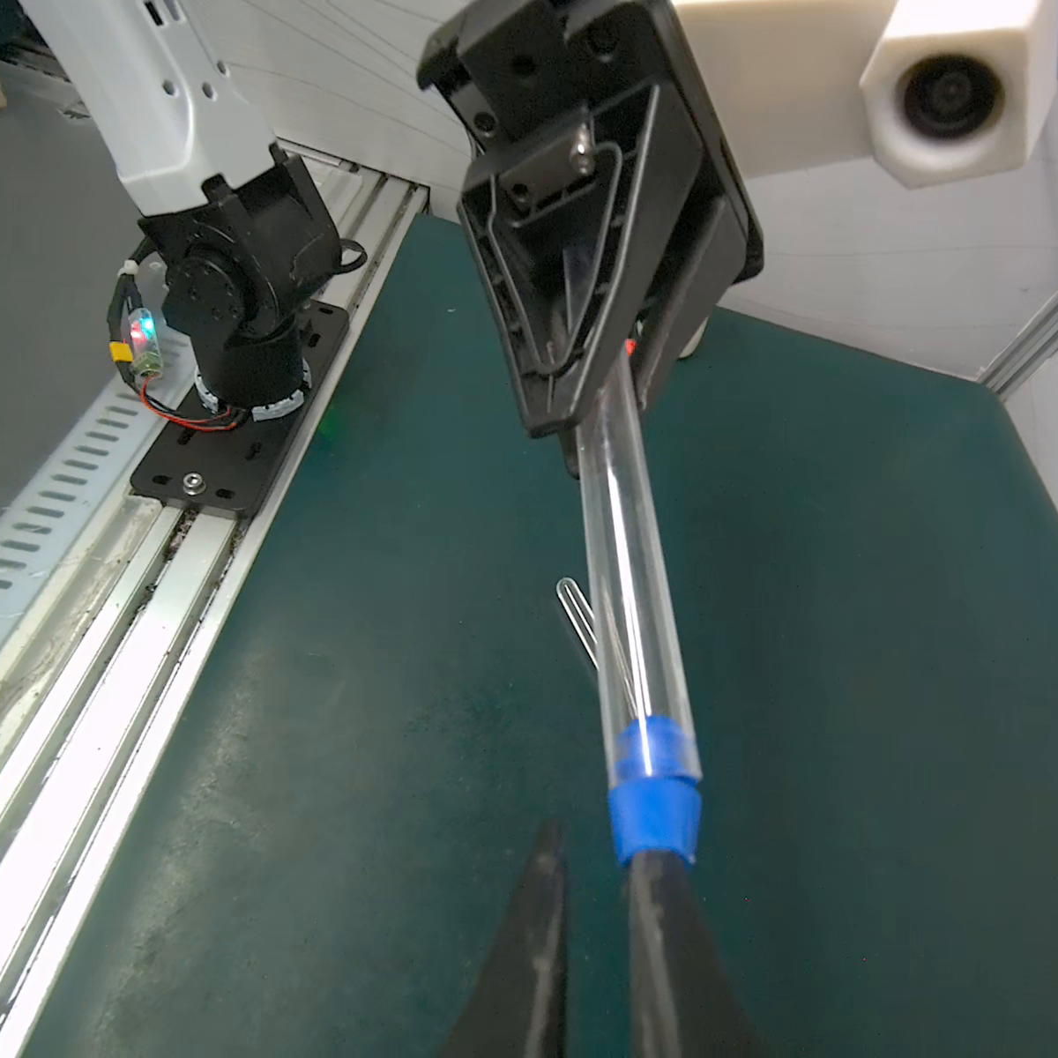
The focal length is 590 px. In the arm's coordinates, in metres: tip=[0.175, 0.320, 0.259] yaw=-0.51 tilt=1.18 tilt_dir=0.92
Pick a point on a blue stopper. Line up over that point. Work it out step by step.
Blue stopper: pixel (651, 807)
Spot straight below the gripper: (425, 979)
Offset right in the image: about 0.006 m
Offset up in the image: about 0.004 m
Image right, in the arm's axes = (cos(yaw), sin(yaw)) = (cos(-0.51), sin(-0.51)) = (0.873, -0.488)
Image up, in the arm's axes = (-sin(yaw), cos(yaw)) = (0.488, 0.873)
Move = offset right * image right + offset up * image up = 0.006 * (0.873, -0.488) + 0.004 * (0.488, 0.873) = (0.007, 0.001) m
New position = tip + move = (0.175, 0.320) + (0.007, 0.001) = (0.182, 0.321) m
Distance to move = sqrt(0.007^2 + 0.001^2) = 0.007 m
Lined up before the move (within 0.02 m)? 0.007 < 0.02, so yes
